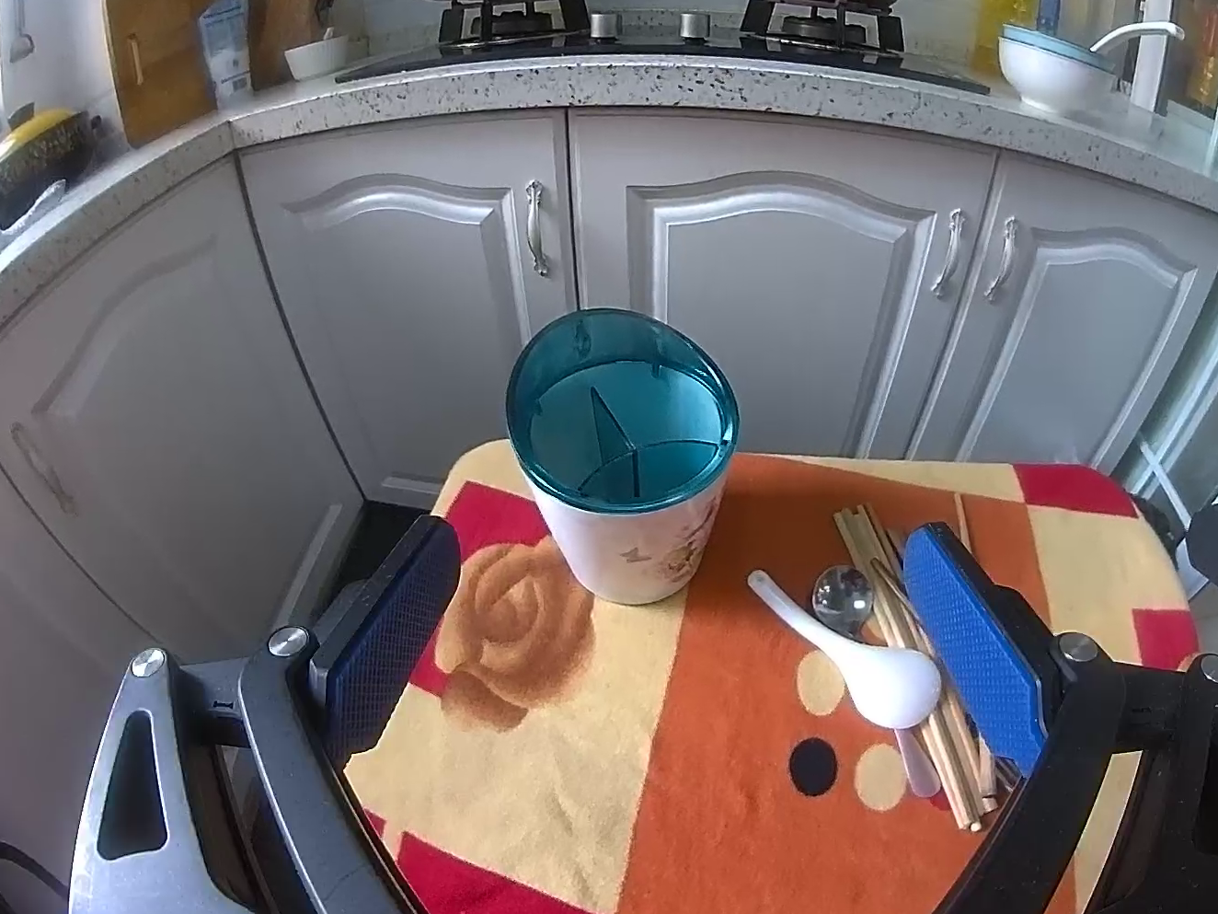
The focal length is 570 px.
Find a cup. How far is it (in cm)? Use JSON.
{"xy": [620, 417], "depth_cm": 33.7}
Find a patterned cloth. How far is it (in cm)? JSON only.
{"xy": [594, 787], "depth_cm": 23.8}
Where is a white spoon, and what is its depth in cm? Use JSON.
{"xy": [890, 683], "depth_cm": 26.9}
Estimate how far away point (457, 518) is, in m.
0.38
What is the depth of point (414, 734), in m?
0.25
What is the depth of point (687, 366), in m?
0.33
